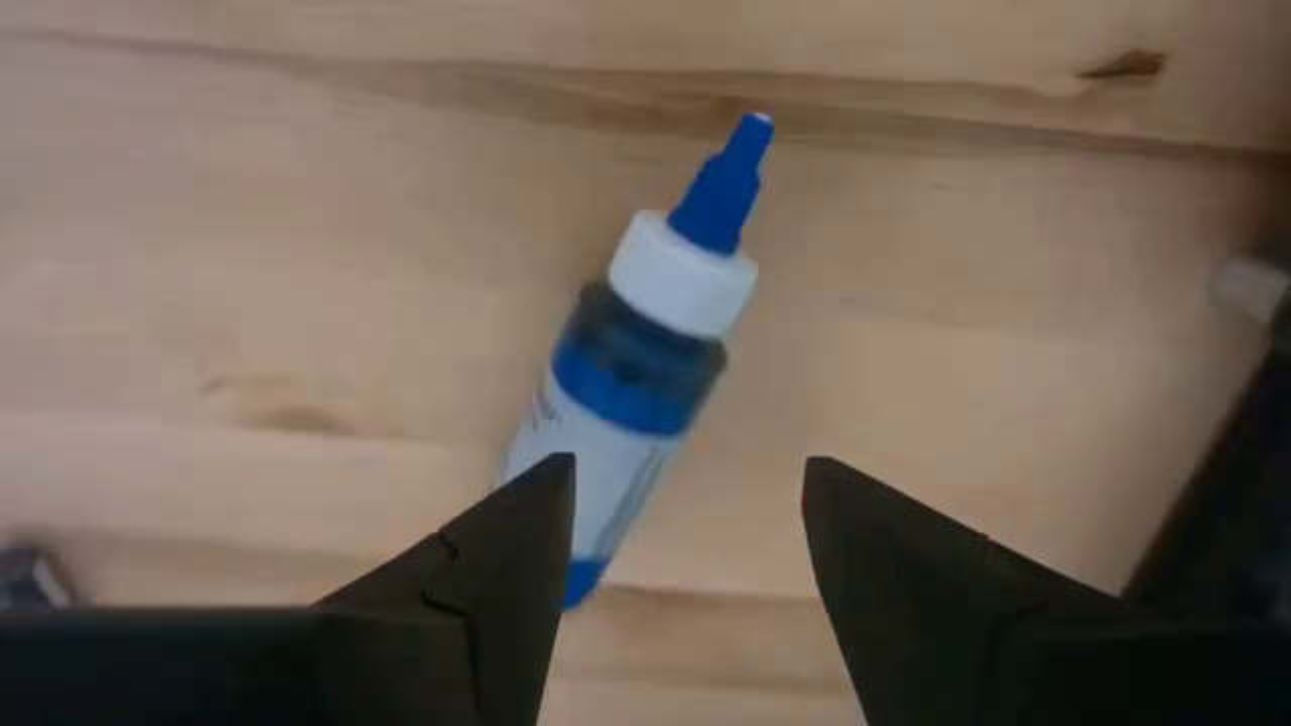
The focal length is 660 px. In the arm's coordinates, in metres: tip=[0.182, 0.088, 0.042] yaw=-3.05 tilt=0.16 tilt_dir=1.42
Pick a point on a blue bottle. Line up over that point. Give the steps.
Blue bottle: at (644, 374)
Spot straight below the gripper: (697, 390)
Offset right in the picture ≈ -0.011 m
Offset up in the picture ≈ 0.005 m
Picture right, in the arm's axes = (cos(yaw), sin(yaw)) = (cos(-3.05), sin(-3.05)) = (-0.996, -0.091)
Picture up, in the arm's axes = (-sin(yaw), cos(yaw)) = (0.091, -0.996)
Move = offset right * picture right + offset up * picture up = -0.011 * (-0.996, -0.091) + 0.005 * (0.091, -0.996) = (0.011, -0.004) m
New position = tip + move = (0.182, 0.088) + (0.011, -0.004) = (0.193, 0.084) m
Distance to move = sqrt(0.011^2 + (-0.004)^2) = 0.012 m
Lined up already (within 0.02 m)? 0.012 < 0.02, so yes
